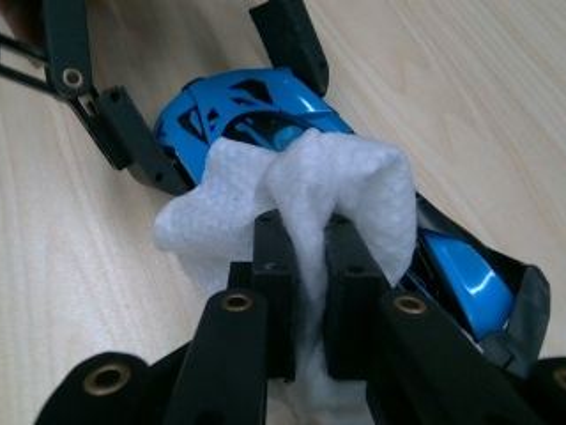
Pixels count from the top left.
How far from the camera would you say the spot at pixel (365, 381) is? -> 78 millimetres
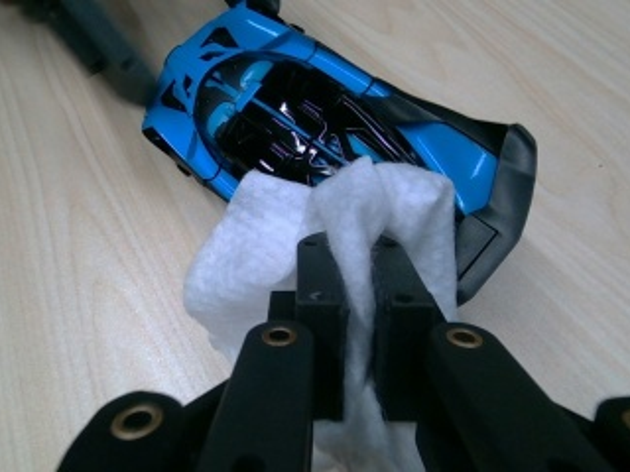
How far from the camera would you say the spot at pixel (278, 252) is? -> 90 millimetres
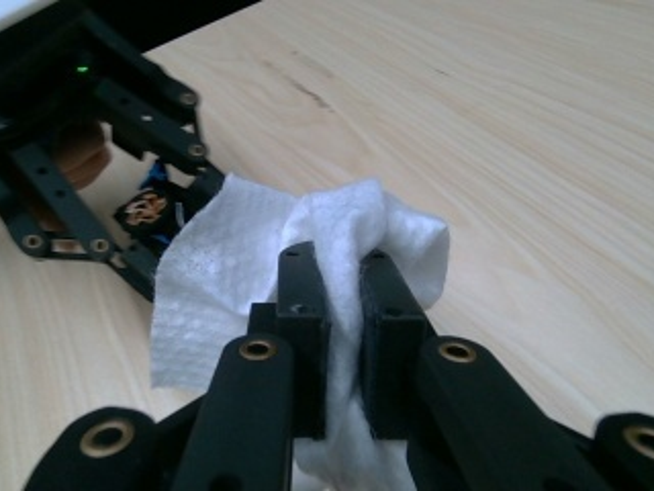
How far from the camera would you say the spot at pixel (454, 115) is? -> 284 millimetres
